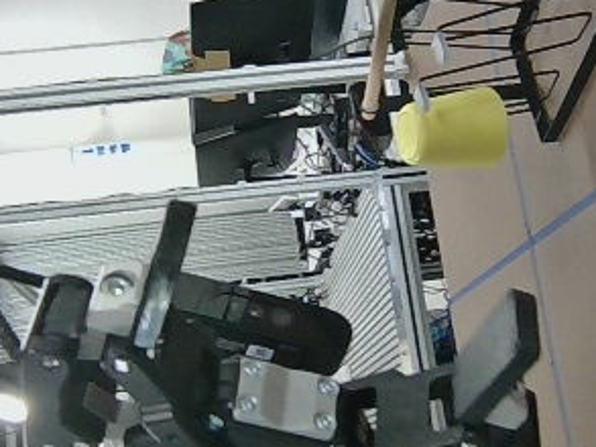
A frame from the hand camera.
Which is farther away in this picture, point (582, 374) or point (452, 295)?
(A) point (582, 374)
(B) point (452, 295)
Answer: B
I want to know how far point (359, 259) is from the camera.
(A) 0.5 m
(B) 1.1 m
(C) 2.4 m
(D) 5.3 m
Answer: C
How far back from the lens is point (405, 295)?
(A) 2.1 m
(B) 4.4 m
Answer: A
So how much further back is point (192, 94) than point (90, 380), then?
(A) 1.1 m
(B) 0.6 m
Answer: A
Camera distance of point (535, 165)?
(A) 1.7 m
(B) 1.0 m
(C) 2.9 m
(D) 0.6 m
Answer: B
